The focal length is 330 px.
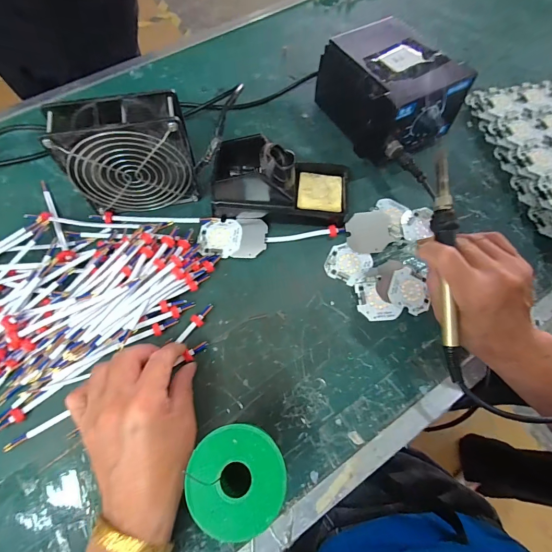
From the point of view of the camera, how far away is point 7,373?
30.5 centimetres

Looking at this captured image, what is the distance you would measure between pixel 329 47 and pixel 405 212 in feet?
0.697

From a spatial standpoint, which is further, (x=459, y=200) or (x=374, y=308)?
(x=459, y=200)

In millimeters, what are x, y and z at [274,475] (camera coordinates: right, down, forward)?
(-1, 137, 230)

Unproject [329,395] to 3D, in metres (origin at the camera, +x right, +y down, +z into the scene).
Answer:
(0.051, 0.113, 0.319)

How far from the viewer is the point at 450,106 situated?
38.7 cm

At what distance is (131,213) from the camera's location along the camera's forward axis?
38.0 cm

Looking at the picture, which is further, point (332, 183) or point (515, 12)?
point (515, 12)

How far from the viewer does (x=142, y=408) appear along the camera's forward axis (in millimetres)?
236

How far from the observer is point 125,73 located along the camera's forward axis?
1.577 feet

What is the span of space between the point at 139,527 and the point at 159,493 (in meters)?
0.021

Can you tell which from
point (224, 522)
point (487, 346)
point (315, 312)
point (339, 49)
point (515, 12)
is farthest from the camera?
point (515, 12)

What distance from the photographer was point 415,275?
360mm

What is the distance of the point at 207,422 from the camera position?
303 mm

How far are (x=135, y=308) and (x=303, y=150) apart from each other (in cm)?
28.3

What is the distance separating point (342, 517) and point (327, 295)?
26.0cm

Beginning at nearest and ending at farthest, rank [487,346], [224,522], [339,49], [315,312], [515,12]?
[224,522] < [487,346] < [315,312] < [339,49] < [515,12]

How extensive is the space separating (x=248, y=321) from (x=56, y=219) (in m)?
0.241

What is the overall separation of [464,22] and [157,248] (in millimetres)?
594

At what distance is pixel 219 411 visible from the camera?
0.307 m

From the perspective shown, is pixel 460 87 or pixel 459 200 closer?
pixel 460 87

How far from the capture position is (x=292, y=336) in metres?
0.339

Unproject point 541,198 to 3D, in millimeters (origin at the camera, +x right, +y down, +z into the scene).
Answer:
(304, -89, 390)
